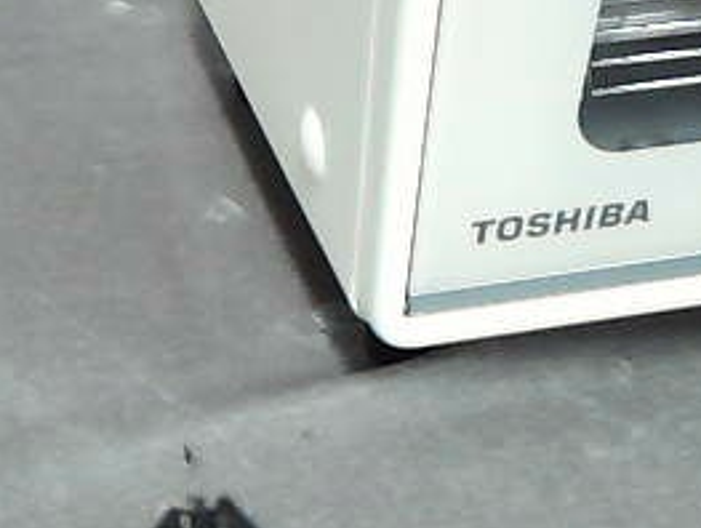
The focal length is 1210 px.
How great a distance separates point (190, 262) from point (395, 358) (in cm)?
6.8

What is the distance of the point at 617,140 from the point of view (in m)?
0.26

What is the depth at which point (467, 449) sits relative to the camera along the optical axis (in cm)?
28.5

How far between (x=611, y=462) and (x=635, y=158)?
2.77 inches

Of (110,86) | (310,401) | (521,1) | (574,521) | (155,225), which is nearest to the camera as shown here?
(521,1)

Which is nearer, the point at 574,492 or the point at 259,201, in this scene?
the point at 574,492

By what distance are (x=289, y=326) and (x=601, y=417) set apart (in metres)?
0.08

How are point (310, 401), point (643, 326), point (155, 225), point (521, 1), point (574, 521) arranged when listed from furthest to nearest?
point (155, 225), point (643, 326), point (310, 401), point (574, 521), point (521, 1)

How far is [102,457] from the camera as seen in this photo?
27.5 cm

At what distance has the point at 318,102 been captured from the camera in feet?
0.93

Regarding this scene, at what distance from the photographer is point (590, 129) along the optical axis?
0.847 feet

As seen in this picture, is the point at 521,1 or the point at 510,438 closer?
the point at 521,1

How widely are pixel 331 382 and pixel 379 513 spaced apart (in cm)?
4.3

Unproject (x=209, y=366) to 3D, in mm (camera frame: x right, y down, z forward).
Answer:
(-35, 26, 303)

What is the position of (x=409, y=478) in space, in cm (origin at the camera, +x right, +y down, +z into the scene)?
(1.3, 4.9, 27.6)

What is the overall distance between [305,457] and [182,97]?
17.7 cm

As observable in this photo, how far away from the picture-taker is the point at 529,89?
24.6 cm

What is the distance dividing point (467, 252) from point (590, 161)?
1.23 inches

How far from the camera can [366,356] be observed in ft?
1.02

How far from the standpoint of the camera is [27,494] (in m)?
0.26

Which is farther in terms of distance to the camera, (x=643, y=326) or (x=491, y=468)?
(x=643, y=326)

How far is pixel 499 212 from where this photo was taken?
0.26m

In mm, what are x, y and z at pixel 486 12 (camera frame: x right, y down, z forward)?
(25, -47, 232)
